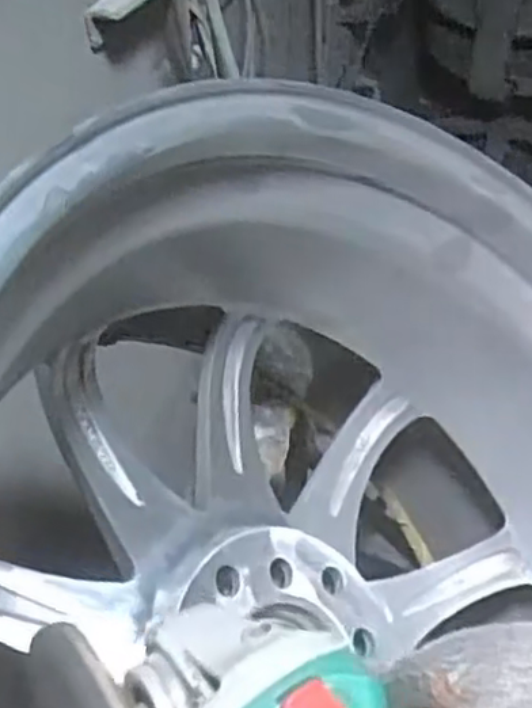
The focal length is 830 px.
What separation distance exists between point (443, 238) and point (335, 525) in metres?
0.18

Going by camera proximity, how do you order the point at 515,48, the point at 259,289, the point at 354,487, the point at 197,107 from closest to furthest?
the point at 197,107 < the point at 259,289 < the point at 354,487 < the point at 515,48

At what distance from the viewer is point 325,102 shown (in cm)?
39.6

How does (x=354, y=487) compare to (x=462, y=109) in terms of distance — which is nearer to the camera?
(x=354, y=487)

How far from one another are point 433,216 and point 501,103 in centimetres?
153.2

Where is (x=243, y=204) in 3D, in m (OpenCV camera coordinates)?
(-0.011, -0.073, 0.401)

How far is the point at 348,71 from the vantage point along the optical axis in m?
1.44

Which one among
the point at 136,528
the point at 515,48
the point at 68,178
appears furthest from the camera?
the point at 515,48

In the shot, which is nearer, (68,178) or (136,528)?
(68,178)

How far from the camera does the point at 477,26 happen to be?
5.571ft

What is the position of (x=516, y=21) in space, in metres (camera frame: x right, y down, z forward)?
(0.534, -0.708, 1.729)

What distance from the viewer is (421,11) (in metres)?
1.60

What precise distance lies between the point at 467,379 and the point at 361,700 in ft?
0.85

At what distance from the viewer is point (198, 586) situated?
0.41 meters

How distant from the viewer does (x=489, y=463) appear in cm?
54.9

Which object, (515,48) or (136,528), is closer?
(136,528)

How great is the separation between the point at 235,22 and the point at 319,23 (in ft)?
1.67

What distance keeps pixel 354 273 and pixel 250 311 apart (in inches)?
2.58

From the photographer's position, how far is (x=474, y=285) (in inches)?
19.47

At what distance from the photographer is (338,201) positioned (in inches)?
17.42

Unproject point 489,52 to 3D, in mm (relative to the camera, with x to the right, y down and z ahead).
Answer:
(480, -647, 1746)

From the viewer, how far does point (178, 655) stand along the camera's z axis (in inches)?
13.52

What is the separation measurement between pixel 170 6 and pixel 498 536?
510 mm
